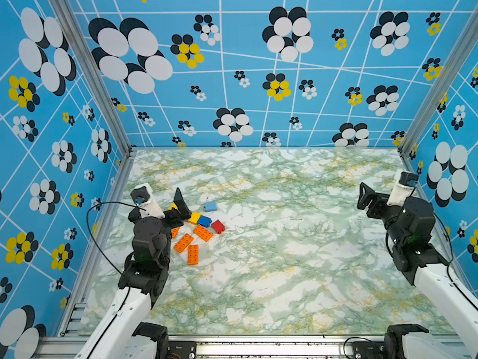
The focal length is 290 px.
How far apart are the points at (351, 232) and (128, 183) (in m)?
0.834
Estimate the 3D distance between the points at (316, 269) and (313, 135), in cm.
56.0
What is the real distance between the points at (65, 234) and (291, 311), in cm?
70.2
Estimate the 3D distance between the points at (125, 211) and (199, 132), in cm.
42.3
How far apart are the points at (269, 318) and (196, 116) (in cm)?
75.5
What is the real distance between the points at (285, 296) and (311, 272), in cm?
11.2
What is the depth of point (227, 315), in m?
0.818
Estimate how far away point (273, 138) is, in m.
1.232
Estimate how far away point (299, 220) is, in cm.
101.0
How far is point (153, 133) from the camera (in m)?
1.209
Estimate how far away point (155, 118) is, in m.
1.149
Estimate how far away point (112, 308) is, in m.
0.526
